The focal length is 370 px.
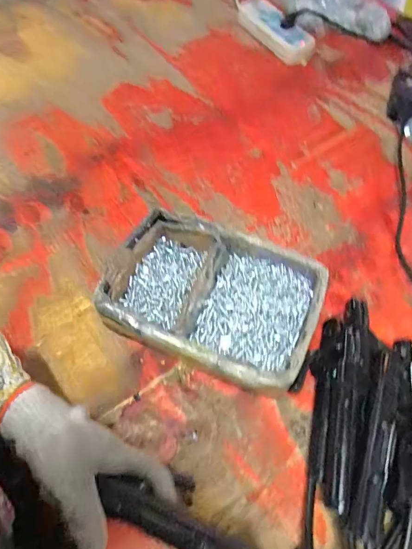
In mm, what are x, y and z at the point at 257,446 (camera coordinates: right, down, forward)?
(60, 198, 411)

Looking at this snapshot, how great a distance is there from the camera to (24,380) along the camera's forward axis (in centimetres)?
34.4

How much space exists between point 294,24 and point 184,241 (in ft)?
1.918

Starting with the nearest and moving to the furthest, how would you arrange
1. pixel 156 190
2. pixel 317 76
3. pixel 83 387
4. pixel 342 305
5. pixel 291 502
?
pixel 291 502, pixel 83 387, pixel 342 305, pixel 156 190, pixel 317 76

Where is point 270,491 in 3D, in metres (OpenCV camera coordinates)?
(0.071, 0.237, 0.385)

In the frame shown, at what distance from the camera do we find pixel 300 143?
674 mm

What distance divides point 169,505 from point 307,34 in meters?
0.892

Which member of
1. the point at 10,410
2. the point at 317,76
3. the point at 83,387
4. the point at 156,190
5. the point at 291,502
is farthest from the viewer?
the point at 317,76

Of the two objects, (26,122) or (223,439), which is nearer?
(223,439)

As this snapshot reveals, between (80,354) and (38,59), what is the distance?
2.392 ft

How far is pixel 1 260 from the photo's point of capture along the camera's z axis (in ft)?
1.725

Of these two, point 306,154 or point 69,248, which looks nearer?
point 69,248

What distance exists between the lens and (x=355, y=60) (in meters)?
0.817

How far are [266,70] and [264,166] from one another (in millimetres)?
275

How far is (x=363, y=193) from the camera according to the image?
61.4 cm

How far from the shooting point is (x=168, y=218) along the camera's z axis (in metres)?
0.510

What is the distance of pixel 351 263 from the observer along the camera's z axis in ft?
1.788

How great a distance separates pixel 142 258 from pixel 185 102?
1.229 ft

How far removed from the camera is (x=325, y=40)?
83.0cm

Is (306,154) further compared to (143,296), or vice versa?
(306,154)

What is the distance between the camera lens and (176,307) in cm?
47.1

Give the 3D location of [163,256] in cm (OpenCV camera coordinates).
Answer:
(-5.7, -2.2, 51.7)

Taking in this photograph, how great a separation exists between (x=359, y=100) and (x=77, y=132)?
543 millimetres
